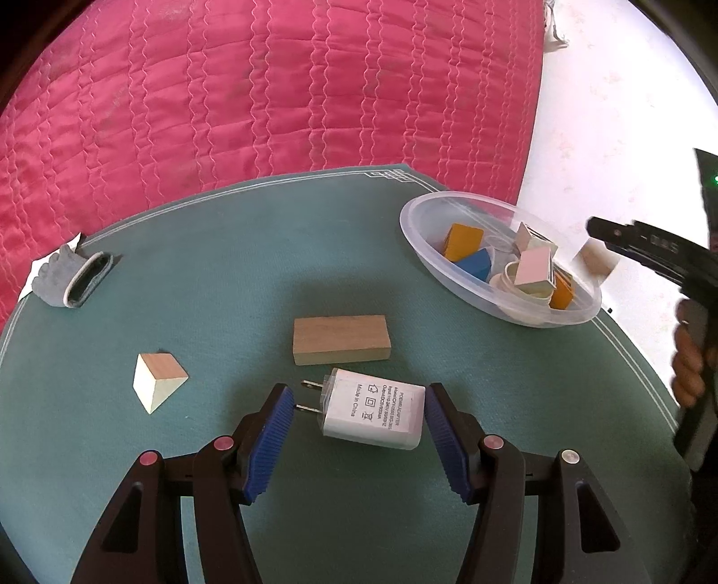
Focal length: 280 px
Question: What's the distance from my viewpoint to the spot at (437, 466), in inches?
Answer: 5.1 inches

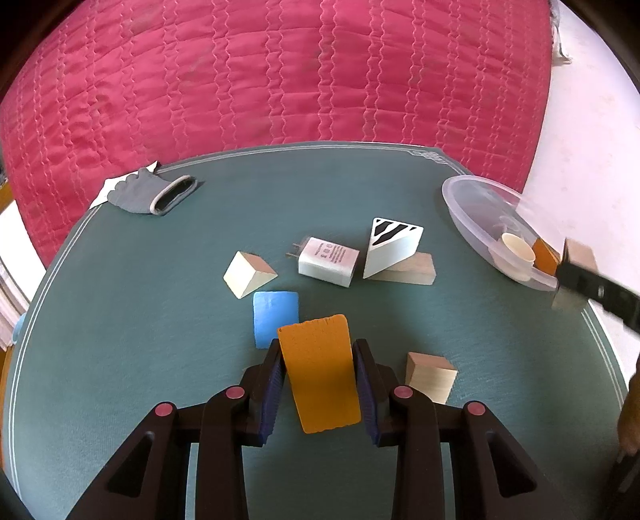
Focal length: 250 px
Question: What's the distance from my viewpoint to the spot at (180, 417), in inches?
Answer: 2.6 inches

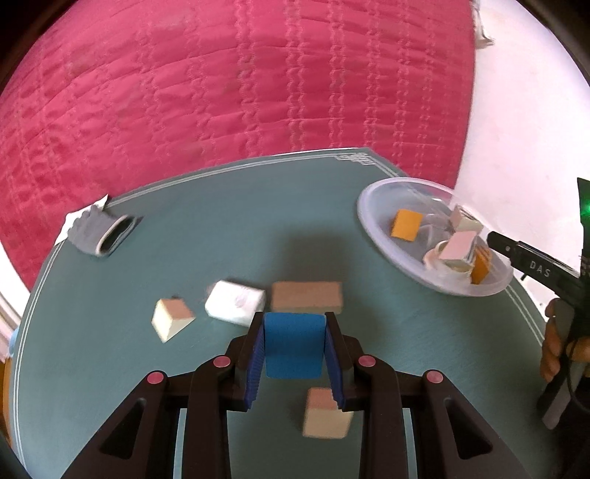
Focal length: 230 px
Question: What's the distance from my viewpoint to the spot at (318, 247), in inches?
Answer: 10.0 inches

